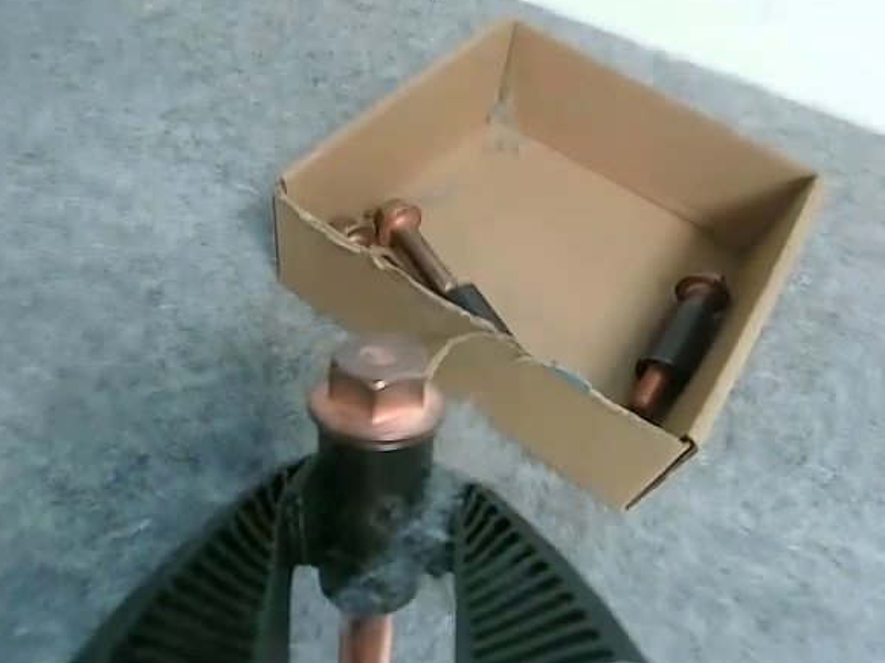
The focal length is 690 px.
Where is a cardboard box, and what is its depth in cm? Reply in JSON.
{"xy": [571, 189], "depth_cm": 31.9}
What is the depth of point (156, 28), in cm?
34.8
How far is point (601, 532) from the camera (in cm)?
22.5
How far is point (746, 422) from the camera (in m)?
0.259
